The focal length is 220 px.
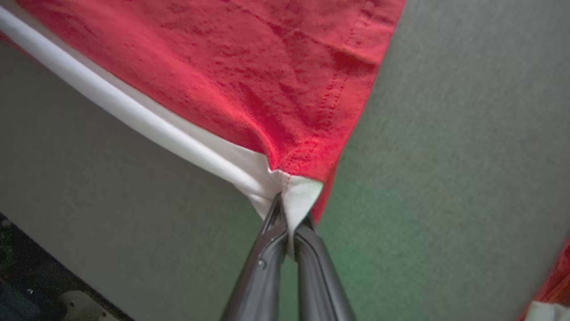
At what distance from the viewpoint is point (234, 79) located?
5.78 inches

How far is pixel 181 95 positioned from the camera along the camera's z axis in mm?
136

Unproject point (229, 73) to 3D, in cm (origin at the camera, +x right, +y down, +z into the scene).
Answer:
(-3.7, -5.8, 14.7)

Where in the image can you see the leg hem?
[356, 80]

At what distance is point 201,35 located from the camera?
0.143 meters

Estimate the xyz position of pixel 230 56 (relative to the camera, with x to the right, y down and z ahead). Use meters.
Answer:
(-0.036, -0.069, 0.147)

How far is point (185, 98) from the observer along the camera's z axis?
136 mm

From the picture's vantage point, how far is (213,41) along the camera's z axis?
0.473ft

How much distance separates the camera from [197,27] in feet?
0.462

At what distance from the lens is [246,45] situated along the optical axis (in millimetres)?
143

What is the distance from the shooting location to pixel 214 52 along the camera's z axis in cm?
14.7
